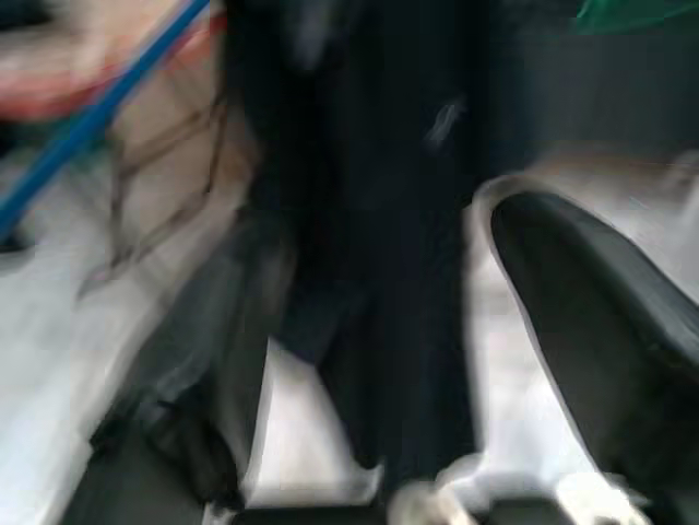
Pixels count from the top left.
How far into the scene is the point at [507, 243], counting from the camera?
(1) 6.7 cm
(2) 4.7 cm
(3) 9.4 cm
(3)
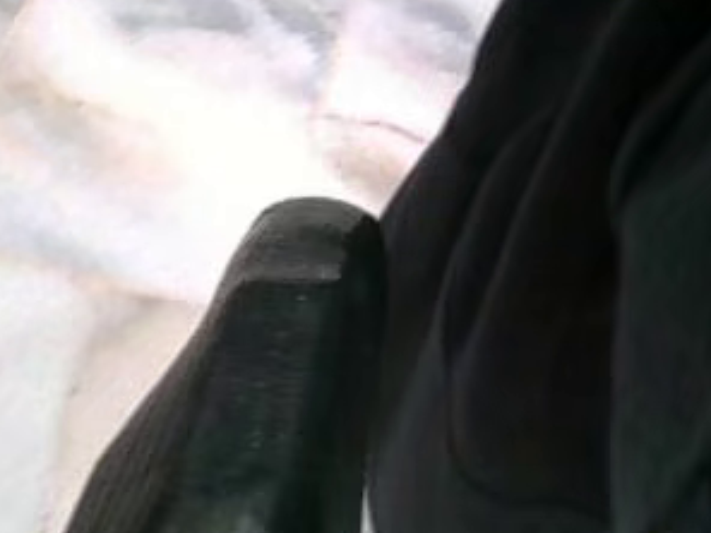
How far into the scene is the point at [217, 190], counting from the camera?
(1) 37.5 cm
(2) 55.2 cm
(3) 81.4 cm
(3)
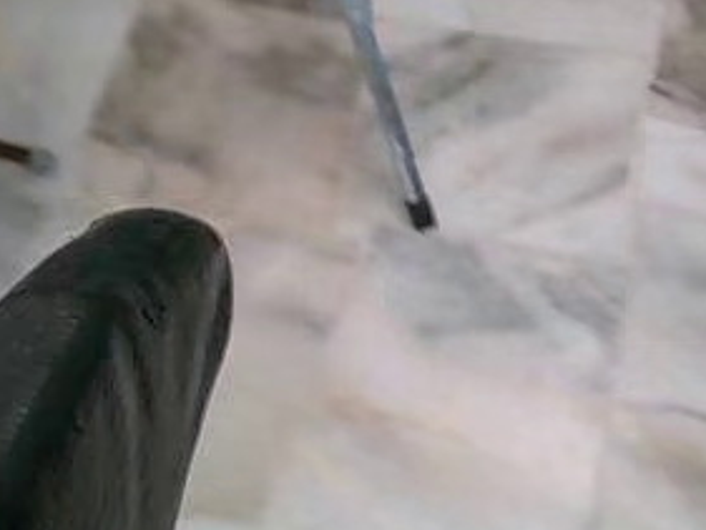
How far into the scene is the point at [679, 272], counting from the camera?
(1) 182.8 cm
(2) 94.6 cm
(2)
